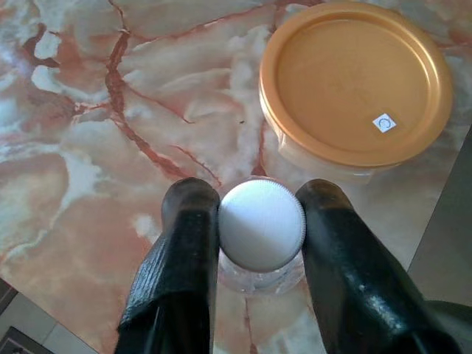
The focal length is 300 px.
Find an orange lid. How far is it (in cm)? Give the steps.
Pixel: (356, 86)
Endpoints: (260, 85), (450, 85)
Span in the image = 450 - 260 = 190 px
Actual span: about 11.0 cm
Distance = focal length * actual span / span in the image = 300 * 11.0 / 190 = 17.4 cm
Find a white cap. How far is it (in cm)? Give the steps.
Pixel: (261, 217)
Endpoints: (262, 179), (262, 271)
Span in the image = 271 - 179 = 92 px
Actual span: about 2.7 cm
Distance = focal length * actual span / span in the image = 300 * 2.7 / 92 = 8.8 cm
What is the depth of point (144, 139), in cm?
21.9
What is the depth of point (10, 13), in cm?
25.4
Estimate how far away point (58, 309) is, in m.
0.19
